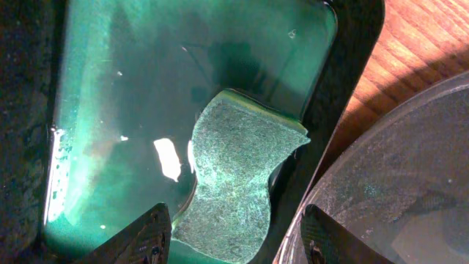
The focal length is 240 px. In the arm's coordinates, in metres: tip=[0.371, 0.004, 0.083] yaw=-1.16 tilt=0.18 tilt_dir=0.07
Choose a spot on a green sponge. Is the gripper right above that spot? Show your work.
Green sponge: at (234, 169)
Where the gripper would land: (229, 156)
Error right in the image ≈ 0.004 m
Error up in the image ≈ -0.009 m
Image right, in the arm's axes = (cos(yaw), sin(yaw)) = (cos(-1.16), sin(-1.16)) = (0.399, -0.917)
Image up, in the arm's axes = (-sin(yaw), cos(yaw)) = (0.917, 0.399)
Move = error right × image right + error up × image up = 0.004 × (0.399, -0.917) + (-0.009) × (0.917, 0.399) = (-0.007, -0.007) m
New position = tip + move = (0.371, 0.004) + (-0.007, -0.007) = (0.364, -0.003) m
Length of the move = √((-0.007)² + (-0.007)²) = 0.010 m
Lined up (within 0.02 m)? 0.010 < 0.02, so yes
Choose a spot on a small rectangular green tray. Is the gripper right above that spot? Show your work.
Small rectangular green tray: at (352, 66)
Where the gripper would land: (229, 156)
Error right in the image ≈ 0.072 m
Error up in the image ≈ 0.058 m
Image right, in the arm's axes = (cos(yaw), sin(yaw)) = (cos(-1.16), sin(-1.16)) = (0.399, -0.917)
Image up, in the arm's axes = (-sin(yaw), cos(yaw)) = (0.917, 0.399)
Move = error right × image right + error up × image up = 0.072 × (0.399, -0.917) + 0.058 × (0.917, 0.399) = (0.082, -0.043) m
New position = tip + move = (0.371, 0.004) + (0.082, -0.043) = (0.453, -0.039) m
Length of the move = √(0.082² + (-0.043)²) = 0.093 m
Lined up (within 0.02 m)? 0.093 ≥ 0.02, so no
